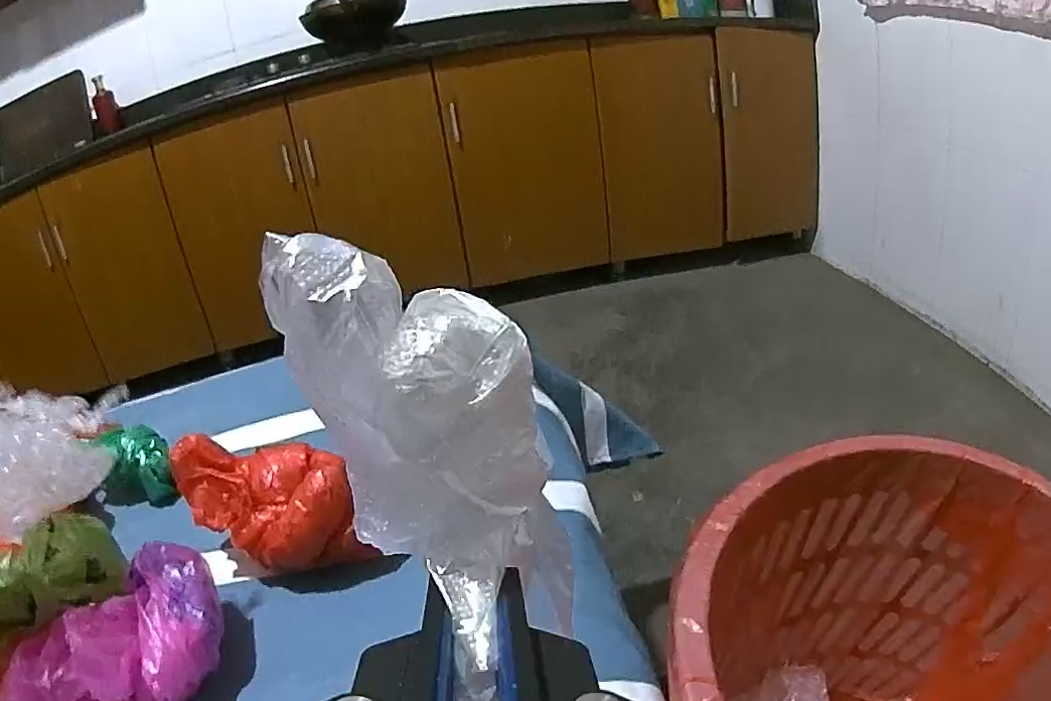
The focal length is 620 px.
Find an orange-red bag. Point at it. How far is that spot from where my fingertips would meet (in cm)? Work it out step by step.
Where the fingertips would meet: pixel (481, 607), depth ≈ 12.9 cm
Orange-red bag: pixel (274, 501), depth ≈ 28.9 cm
Ahead = object depth - fingertip depth = 28.9 - 12.9 = 16.0 cm
Right of the fingertips ≈ -9.9 cm
Down from the fingertips ≈ -0.5 cm
Straight-line distance = sqrt(ahead^2 + right^2 + down^2) = sqrt(16.0^2 + (-9.9)^2 + (-0.5)^2) = 18.8 cm
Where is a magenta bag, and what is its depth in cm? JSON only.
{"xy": [105, 667], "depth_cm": 21.0}
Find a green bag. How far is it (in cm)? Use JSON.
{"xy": [138, 459], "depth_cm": 36.0}
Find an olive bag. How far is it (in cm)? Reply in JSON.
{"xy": [4, 596], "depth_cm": 21.4}
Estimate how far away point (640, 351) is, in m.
1.448
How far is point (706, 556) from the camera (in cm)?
26.4
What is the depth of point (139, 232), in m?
1.448
